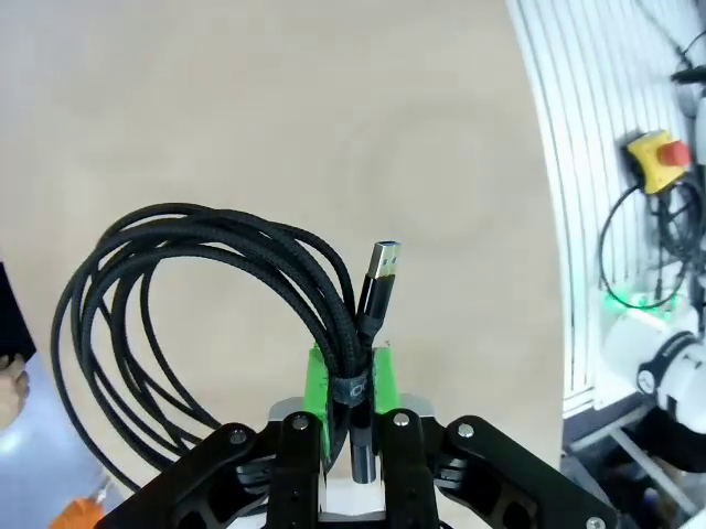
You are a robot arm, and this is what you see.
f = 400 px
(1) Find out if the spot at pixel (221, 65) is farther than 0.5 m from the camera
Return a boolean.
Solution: False
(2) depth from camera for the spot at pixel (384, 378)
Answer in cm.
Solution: 13.0 cm.
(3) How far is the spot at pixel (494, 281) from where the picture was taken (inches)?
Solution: 15.0 in.
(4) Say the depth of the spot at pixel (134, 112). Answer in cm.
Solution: 31.1 cm.
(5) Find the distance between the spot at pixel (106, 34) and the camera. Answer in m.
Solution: 0.285 m.
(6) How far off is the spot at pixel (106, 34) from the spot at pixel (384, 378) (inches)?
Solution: 15.5 in.
